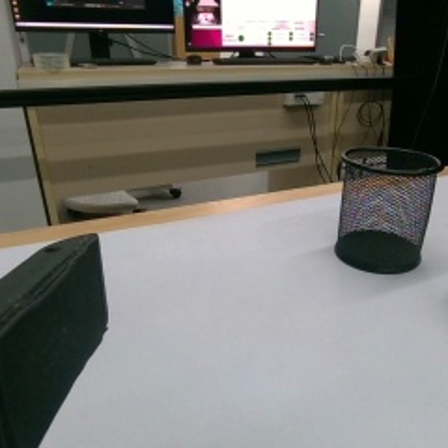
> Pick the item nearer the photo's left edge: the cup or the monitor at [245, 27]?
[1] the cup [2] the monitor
2
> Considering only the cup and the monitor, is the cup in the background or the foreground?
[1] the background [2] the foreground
2
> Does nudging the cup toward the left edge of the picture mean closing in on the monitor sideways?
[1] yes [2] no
1
